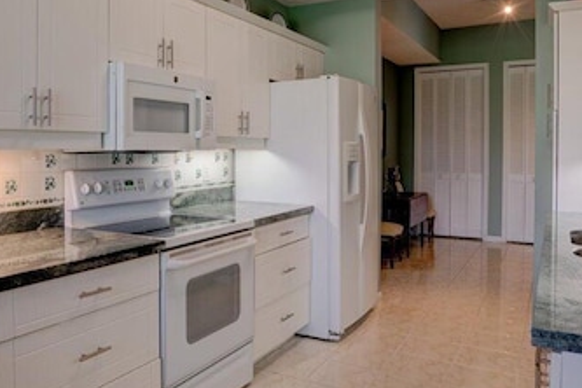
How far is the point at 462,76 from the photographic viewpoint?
702cm

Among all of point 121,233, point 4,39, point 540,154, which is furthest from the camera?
point 540,154

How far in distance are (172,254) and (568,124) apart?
2444mm

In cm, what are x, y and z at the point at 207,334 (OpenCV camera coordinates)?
(-40, 65, 240)

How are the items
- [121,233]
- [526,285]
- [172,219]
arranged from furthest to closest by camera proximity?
[526,285]
[172,219]
[121,233]

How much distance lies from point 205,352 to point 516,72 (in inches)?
232

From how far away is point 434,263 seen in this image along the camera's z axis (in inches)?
226

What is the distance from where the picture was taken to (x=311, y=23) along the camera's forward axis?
13.9ft

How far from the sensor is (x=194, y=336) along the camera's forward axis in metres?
2.32

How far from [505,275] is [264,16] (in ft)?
11.2

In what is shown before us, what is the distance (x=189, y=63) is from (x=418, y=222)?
174 inches

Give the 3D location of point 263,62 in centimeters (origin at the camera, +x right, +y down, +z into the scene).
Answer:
(-20, -89, 334)

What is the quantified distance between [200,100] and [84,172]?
70 centimetres

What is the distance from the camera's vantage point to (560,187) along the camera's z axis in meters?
3.23

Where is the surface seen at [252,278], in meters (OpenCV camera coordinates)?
(-0.22, 0.44, 2.75)

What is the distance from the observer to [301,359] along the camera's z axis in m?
3.18

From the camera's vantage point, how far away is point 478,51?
6932 millimetres

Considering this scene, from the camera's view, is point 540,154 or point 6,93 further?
point 540,154

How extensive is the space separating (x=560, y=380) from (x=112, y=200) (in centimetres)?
200

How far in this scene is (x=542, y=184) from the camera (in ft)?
11.9

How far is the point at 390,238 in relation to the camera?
5.71 meters

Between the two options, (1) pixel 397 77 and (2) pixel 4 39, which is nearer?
(2) pixel 4 39

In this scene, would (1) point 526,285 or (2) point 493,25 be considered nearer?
(1) point 526,285
